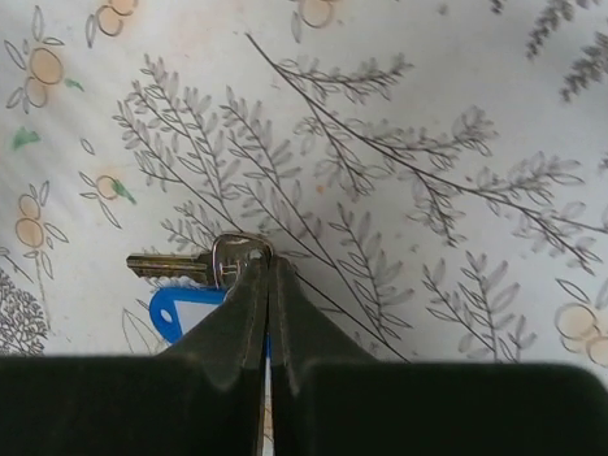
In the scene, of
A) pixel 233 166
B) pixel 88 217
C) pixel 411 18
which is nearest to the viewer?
pixel 411 18

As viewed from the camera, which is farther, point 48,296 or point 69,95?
point 48,296

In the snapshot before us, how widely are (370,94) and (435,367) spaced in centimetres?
10.4

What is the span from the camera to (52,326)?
191mm

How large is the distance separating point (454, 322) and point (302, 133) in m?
0.07

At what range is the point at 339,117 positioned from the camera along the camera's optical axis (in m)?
0.13

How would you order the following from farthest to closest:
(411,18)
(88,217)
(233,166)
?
(88,217)
(233,166)
(411,18)

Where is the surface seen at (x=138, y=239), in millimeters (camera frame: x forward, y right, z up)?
(165, -54, -4)

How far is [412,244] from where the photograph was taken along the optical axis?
0.455ft

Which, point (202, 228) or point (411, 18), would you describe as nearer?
point (411, 18)

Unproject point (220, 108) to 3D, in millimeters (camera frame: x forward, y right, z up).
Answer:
(143, -24, 34)

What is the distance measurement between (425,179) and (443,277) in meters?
0.03

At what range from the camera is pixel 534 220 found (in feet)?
0.42

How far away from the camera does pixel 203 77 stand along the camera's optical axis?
0.463 feet

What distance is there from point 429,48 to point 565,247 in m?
0.06

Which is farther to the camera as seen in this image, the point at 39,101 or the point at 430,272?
the point at 39,101

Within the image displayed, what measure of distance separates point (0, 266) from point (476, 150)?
0.571 ft

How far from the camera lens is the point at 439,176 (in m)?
0.13

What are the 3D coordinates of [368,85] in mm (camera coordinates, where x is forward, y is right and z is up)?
(129, 16, 36)

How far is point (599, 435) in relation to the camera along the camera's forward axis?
0.106 feet

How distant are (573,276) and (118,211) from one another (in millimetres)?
133

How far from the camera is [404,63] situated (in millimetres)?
125

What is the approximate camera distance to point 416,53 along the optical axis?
0.404ft
